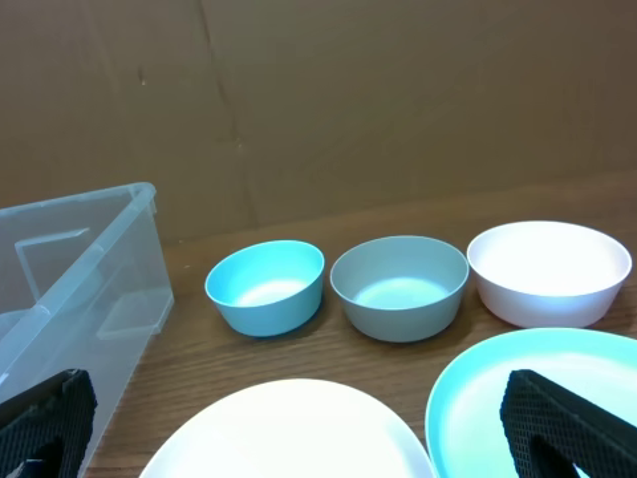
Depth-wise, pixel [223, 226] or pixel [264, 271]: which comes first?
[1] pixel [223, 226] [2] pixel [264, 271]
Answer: [2] pixel [264, 271]
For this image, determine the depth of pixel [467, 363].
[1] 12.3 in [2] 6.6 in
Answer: [1] 12.3 in
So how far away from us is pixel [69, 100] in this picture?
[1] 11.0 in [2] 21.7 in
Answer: [2] 21.7 in
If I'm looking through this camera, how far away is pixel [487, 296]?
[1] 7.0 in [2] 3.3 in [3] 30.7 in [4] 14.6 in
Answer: [4] 14.6 in
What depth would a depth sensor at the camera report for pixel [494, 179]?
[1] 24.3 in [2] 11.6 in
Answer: [1] 24.3 in
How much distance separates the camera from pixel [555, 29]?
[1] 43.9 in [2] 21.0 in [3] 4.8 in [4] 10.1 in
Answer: [2] 21.0 in
